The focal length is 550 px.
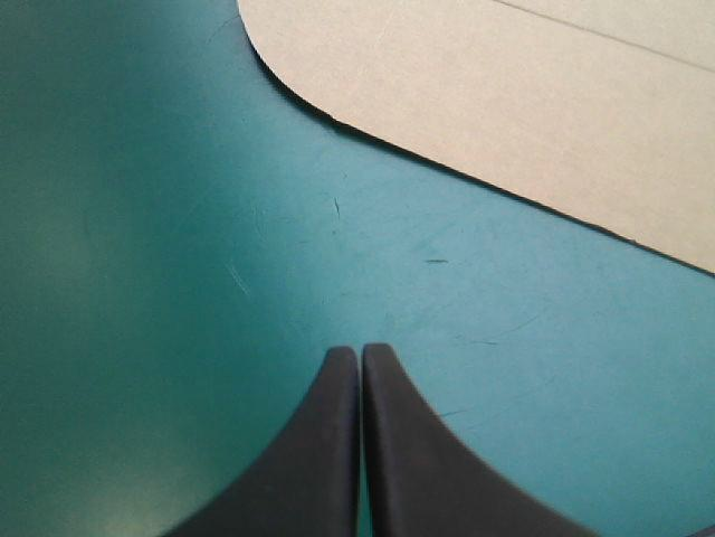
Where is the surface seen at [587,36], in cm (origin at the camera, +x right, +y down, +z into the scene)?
(10.1, -8.8, 24.1)

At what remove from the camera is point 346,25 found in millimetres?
253

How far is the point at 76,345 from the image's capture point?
221mm

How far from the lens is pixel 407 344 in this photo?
0.691ft

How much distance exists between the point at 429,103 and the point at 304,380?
0.127 meters

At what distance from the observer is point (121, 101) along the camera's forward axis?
0.824 ft

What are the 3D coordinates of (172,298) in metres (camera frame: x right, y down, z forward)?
(-0.073, 0.023, 0.224)

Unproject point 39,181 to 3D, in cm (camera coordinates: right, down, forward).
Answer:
(-13.7, -2.6, 24.3)

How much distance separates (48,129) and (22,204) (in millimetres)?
36

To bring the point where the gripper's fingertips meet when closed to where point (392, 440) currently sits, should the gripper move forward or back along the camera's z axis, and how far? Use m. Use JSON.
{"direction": "back", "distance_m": 0.040}

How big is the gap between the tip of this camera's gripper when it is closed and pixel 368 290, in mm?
99

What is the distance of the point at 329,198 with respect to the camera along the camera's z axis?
23.0 cm

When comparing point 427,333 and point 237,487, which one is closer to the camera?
point 237,487

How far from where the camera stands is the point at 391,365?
0.105 m

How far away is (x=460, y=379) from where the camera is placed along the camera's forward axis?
0.206 m

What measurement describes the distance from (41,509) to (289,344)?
10.8 cm

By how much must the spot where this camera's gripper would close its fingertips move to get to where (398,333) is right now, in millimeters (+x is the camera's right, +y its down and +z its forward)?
(15, 4, 92)

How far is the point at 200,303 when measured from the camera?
22.2cm

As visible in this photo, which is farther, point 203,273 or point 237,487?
point 203,273

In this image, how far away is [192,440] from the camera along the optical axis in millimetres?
207

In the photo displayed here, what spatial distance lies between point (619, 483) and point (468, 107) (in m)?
0.153

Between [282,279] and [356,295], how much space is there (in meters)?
0.031

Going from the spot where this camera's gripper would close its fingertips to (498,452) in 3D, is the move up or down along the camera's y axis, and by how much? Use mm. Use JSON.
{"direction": "down", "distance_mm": 44}

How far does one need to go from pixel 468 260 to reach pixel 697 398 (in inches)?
3.64
